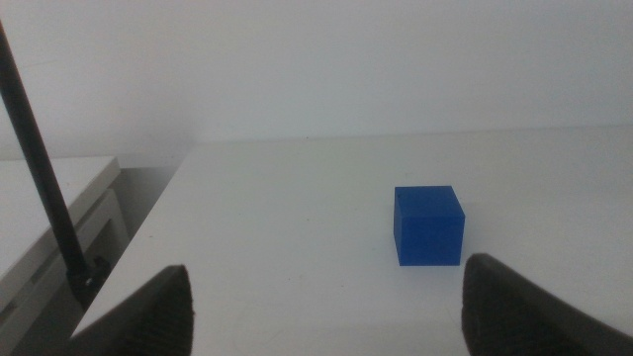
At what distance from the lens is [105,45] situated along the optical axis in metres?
0.597

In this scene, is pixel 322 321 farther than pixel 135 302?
Yes

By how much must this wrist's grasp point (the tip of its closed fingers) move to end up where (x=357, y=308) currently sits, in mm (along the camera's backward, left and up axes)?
(-229, -28, -70)

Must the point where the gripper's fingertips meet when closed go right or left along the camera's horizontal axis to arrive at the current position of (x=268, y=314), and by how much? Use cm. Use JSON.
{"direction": "left", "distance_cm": 4.1}

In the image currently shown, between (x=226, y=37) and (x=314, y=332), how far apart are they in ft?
1.347

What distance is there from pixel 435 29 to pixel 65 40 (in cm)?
48.3

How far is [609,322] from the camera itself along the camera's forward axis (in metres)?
0.316

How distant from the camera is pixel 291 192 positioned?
1.701 ft

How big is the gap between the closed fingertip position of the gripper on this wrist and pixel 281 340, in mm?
224

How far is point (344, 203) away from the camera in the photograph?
48.8cm

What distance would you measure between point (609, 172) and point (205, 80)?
0.512 meters

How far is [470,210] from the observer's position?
1.509 feet

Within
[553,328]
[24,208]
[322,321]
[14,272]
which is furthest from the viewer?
[24,208]

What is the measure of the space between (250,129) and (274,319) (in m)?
0.361

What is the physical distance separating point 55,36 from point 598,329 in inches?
26.77

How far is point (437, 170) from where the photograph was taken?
543 mm

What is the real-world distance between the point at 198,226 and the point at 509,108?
44.6 cm

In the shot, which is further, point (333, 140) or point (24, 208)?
point (333, 140)

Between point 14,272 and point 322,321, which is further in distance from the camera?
point 14,272

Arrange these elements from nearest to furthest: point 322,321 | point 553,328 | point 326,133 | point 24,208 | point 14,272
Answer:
point 553,328, point 322,321, point 14,272, point 24,208, point 326,133

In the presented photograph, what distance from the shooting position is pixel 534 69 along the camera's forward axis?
0.597 metres

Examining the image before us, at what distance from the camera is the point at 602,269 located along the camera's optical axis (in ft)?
1.204

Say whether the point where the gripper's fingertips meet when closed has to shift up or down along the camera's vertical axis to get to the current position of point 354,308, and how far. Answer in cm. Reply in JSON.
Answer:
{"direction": "down", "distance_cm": 7.0}

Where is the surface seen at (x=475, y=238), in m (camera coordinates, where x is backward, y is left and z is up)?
(-0.417, -0.148, -0.056)

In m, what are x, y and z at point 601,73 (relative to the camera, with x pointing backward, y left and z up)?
(-0.597, -0.379, 0.139)

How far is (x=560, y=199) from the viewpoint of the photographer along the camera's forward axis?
0.468 meters

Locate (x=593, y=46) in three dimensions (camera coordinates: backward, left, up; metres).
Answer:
(-0.580, -0.359, 0.170)
